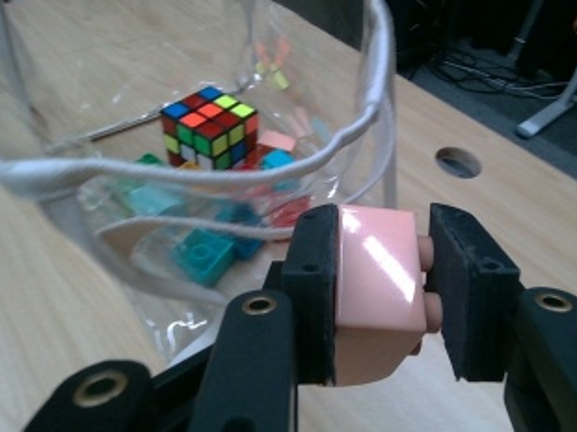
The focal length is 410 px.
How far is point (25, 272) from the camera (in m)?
0.274
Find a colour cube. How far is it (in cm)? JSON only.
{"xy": [211, 123], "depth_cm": 31.9}
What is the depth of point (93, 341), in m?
0.251
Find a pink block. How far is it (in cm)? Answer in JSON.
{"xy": [380, 319], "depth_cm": 8.1}
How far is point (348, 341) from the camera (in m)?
0.083
